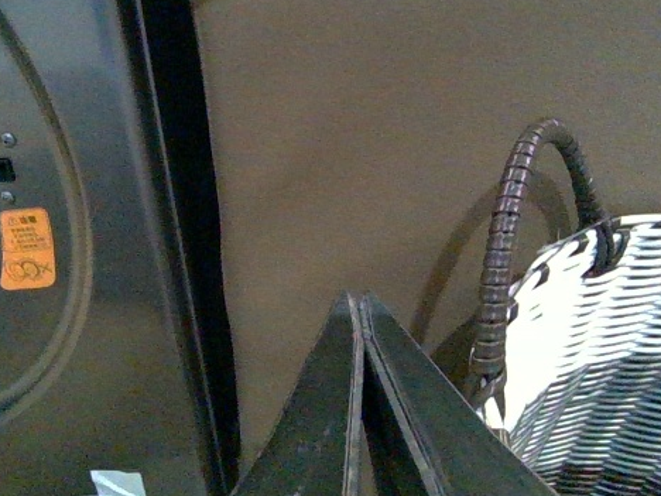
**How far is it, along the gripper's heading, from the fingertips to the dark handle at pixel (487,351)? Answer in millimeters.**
68 mm in the pointing direction.

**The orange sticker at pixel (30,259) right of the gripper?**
no

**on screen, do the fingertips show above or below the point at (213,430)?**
The fingertips appear above the point at (213,430) in the frame.

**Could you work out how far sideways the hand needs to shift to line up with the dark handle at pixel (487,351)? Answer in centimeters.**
6 cm right, approximately.

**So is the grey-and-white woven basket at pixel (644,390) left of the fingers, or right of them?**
Going by the photo, right.

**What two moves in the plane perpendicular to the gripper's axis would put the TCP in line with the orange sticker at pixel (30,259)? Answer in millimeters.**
Shift 169 mm left and 142 mm down.

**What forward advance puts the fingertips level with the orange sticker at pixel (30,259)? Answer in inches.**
Looks like 8 in.

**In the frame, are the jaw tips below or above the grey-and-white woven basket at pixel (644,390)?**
The jaw tips appear above the grey-and-white woven basket at pixel (644,390) in the frame.

